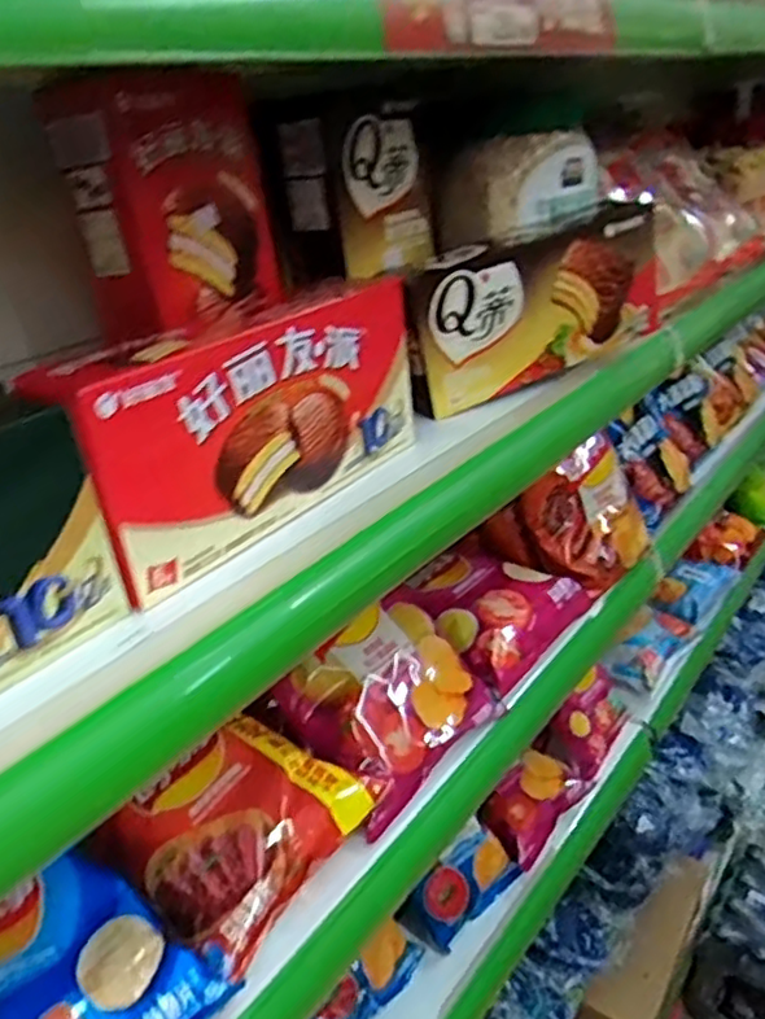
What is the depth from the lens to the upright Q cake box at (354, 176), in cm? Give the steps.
Opposite edges: (333, 94), (356, 279)
Actual size parallel to the image plane ≈ 14.4 cm
Apparent size = sqrt((356 - 333)^2 + (279 - 94)^2) = 186 px
Focal length ≈ 780 px
Depth = focal length * actual size / apparent size = 780 * 14.4 / 186 = 60.4 cm
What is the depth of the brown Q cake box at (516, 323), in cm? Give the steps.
Opposite edges: (408, 349), (655, 257)
Actual size parallel to the image plane ≈ 21.2 cm
Apparent size = sqrt((655 - 408)^2 + (349 - 257)^2) = 264 px
Depth = focal length * actual size / apparent size = 780 * 21.2 / 264 = 62.6 cm
